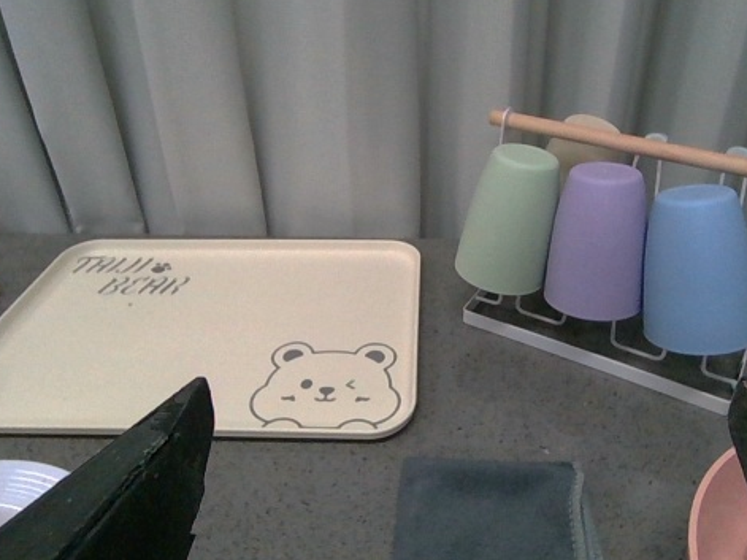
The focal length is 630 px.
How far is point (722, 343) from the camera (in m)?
0.433
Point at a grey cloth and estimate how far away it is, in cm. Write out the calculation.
Pixel: (494, 538)
Edges: (395, 542), (597, 542)
Size in pixels = 597 − 395 = 202 px
True size ≈ 11.9 cm
Depth = focal length × true size / size in pixels = 630 × 11.9 / 202 = 37.1 cm
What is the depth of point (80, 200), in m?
0.695
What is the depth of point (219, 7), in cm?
58.5
